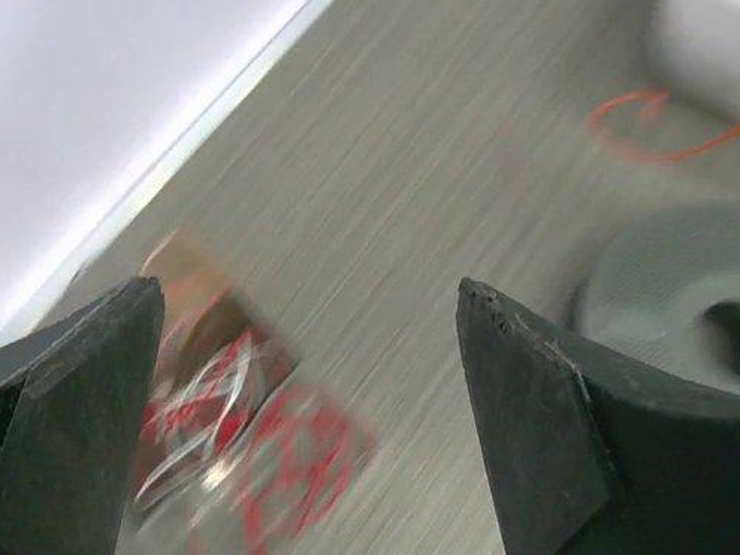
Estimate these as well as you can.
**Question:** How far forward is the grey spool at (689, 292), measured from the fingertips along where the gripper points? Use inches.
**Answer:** 5.2 in in the pointing direction.

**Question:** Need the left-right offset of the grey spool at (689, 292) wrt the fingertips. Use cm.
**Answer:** Just about 25.5 cm to the right.

